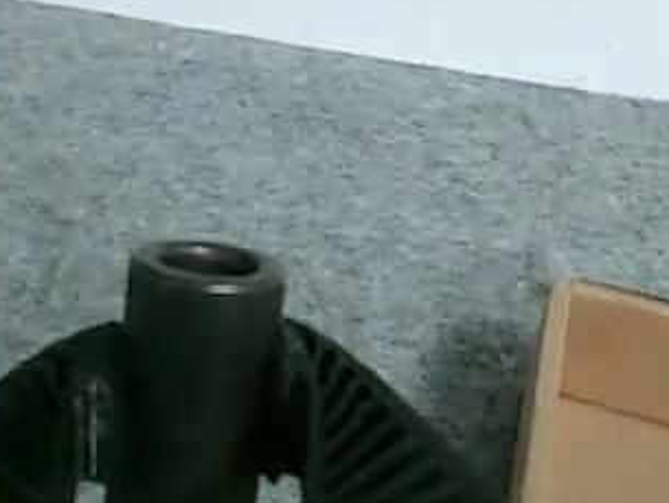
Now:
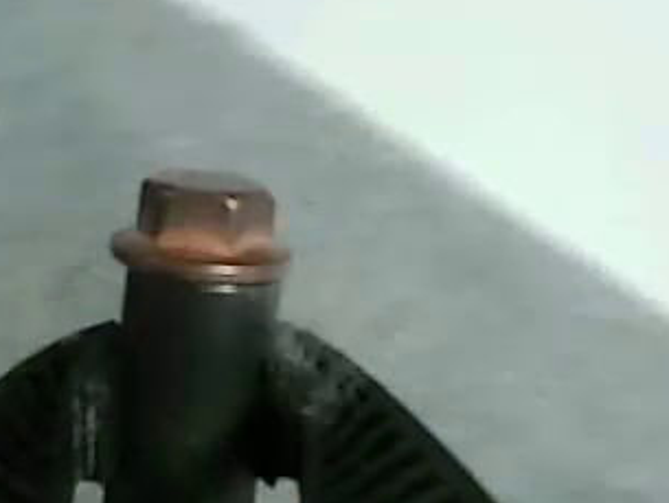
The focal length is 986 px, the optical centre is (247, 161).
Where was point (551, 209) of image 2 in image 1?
[363, 33]
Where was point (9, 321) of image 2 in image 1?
out of view
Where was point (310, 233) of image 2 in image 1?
[134, 153]
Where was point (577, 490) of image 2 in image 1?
[459, 273]
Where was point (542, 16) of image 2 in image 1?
out of view
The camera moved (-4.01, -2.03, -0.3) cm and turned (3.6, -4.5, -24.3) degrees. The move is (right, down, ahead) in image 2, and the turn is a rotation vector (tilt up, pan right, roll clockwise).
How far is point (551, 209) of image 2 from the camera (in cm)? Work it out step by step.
In image 1: (363, 33)
Lens distortion: small
Corrected for the turn = (363, 33) rotated by (-3.6, 4.5, 24.3) degrees = (470, 168)
Disparity in x = 470 − 551 = -81 px
Pixels from centre = 470 − 247 = 223 px
Depth = (focal length × move right − pixels from centre × move ahead) / disparity = (986 × (-4.01) − 223 × (-0.3)) / (-81) = (-3953.86 − (-66.9)) / (-81) = -3886.96 / (-81) = 48.0 cm
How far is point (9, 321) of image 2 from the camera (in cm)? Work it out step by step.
In image 1: out of view, so can't triangulate
Depth by eye ≈ 28.9 cm
